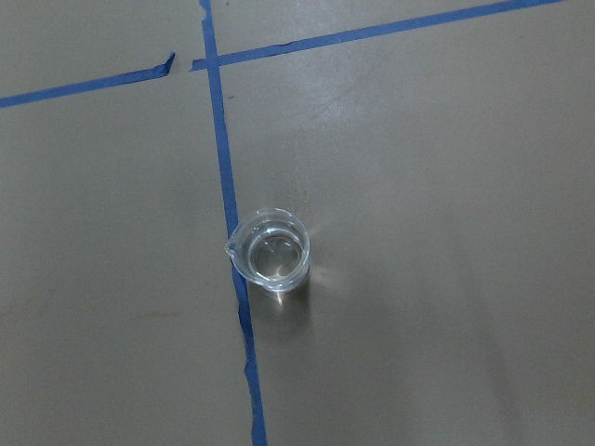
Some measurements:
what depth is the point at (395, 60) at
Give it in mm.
364
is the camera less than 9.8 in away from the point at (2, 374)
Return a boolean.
False
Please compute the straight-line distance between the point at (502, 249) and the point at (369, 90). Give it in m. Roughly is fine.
0.16
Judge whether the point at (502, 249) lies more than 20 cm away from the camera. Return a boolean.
True
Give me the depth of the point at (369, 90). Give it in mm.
358
